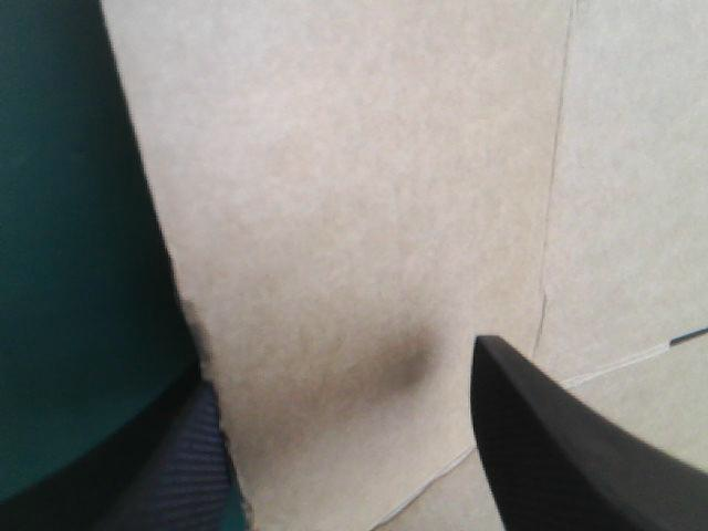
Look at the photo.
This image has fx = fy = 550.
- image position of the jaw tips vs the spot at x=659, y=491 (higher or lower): Higher.
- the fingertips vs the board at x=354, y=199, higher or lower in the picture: Lower.
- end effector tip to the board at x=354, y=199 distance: 0.041 metres.
